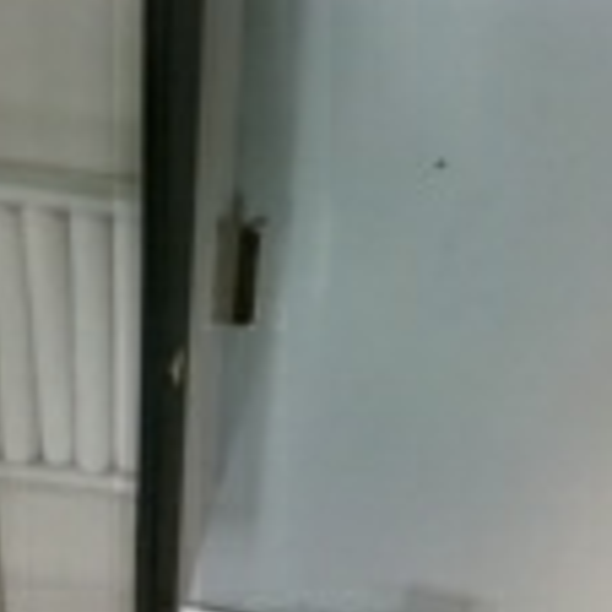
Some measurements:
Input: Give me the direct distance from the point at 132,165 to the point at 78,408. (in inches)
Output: 3 in
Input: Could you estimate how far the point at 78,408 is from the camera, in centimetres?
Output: 23 cm
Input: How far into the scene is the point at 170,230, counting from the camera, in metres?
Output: 0.19 m
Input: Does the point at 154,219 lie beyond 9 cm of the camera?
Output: yes
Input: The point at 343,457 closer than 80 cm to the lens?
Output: yes
